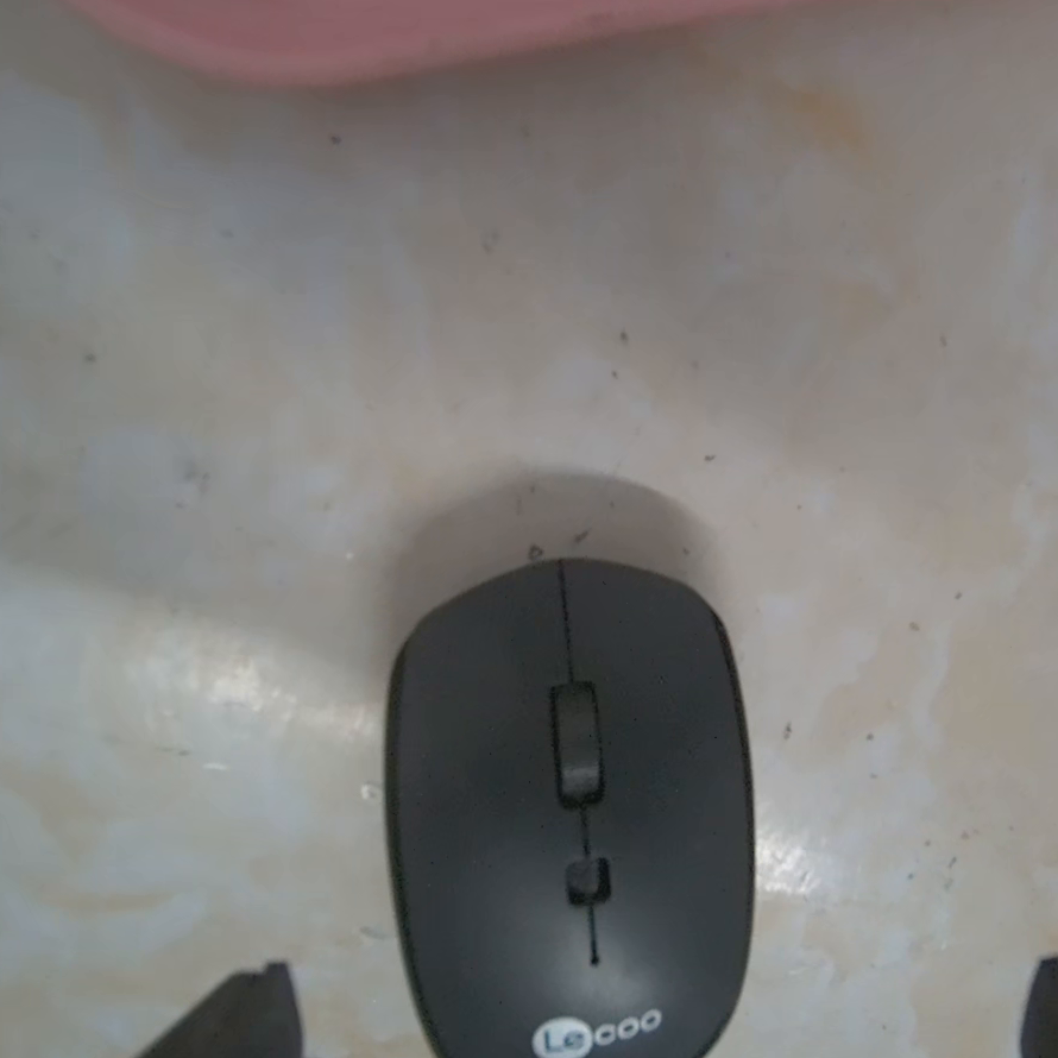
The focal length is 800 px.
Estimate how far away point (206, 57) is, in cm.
9.0
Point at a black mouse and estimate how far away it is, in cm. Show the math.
Location: (567, 713)
Opposite edges: (390, 850), (751, 824)
Span in the image = √((751 - 390)² + (850 - 824)²) = 362 px
Actual span ≈ 5.6 cm
Depth = focal length · actual span / span in the image = 800 · 5.6 / 362 = 12.4 cm
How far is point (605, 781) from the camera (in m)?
0.120
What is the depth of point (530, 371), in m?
0.118
